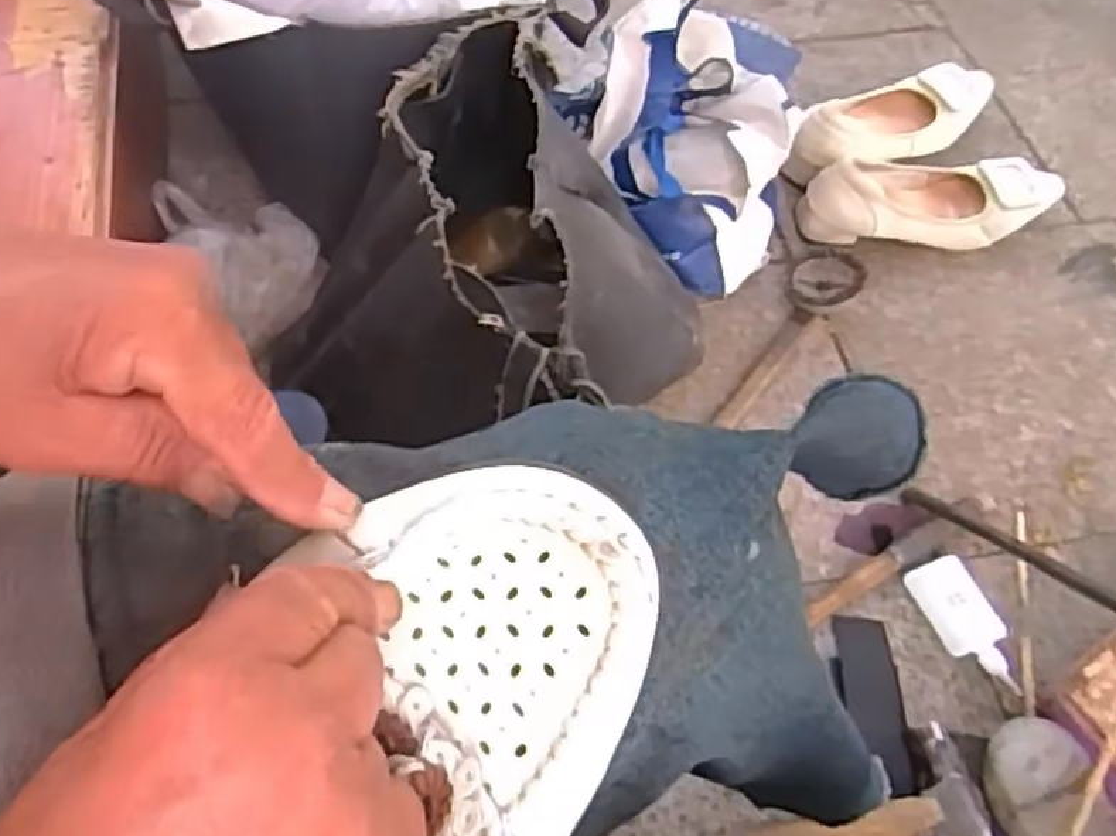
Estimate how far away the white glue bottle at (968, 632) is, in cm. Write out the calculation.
Opposite edges: (928, 562), (1017, 695)
Real size ≈ 11.4 cm
Size in pixels = √((1017 - 928)² + (695 - 562)²) = 160 px
Focal length ≈ 940 px
Depth = focal length × real size / size in pixels = 940 × 11.4 / 160 = 67.0 cm
